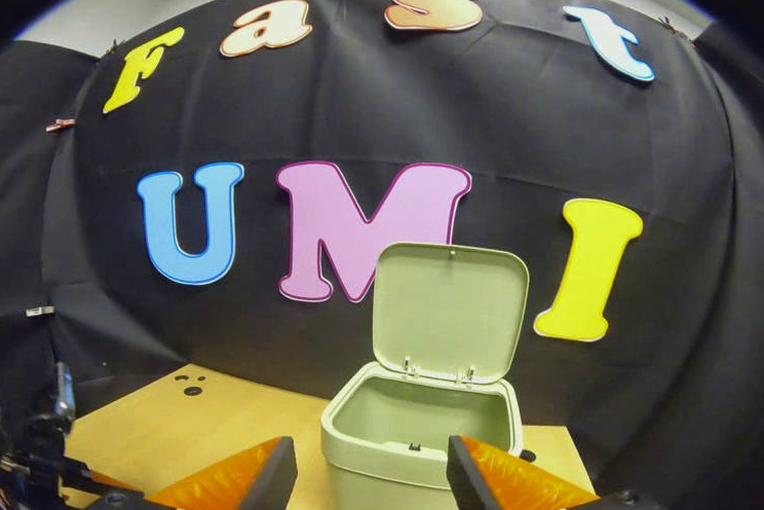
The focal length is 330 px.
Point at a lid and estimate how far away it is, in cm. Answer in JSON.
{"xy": [448, 286], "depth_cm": 38.5}
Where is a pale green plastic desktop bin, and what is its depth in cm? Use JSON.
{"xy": [429, 394], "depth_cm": 42.5}
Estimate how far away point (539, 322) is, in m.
0.532
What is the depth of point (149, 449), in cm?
48.5
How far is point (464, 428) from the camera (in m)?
0.437
